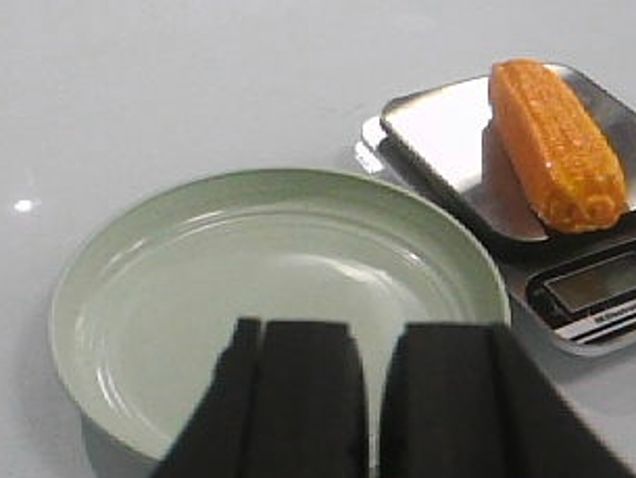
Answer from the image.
Say someone nudges the cob straight toward the middle of the picture. Would it slide right or left?
a: left
b: right
Answer: a
Which side of the cob would you tap to send it toward the middle of the picture, left or right?
a: left
b: right
Answer: b
